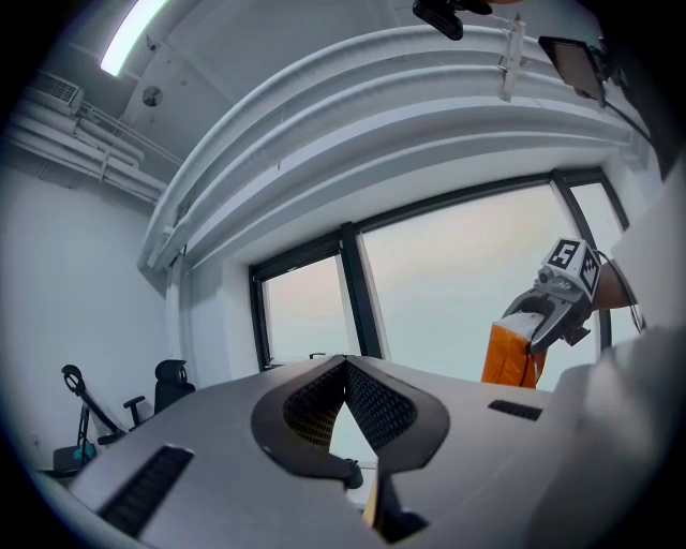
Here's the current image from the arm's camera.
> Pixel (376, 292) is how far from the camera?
It's roughly 99.1 centimetres from the lens.
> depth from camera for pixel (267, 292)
About 129.7 centimetres.
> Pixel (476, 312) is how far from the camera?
It's 76.4 centimetres away.
